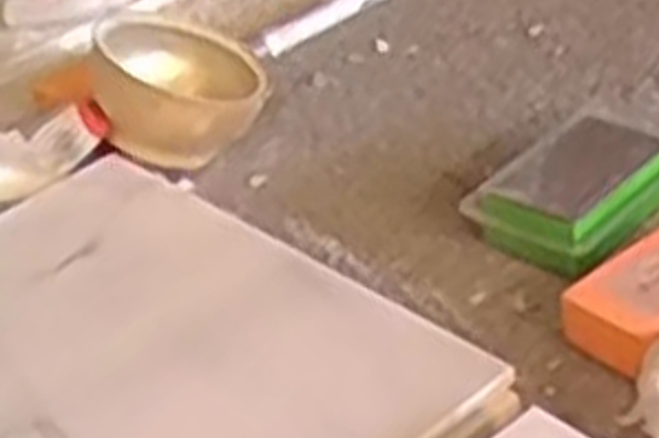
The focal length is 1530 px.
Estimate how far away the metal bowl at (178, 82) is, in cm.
86.6
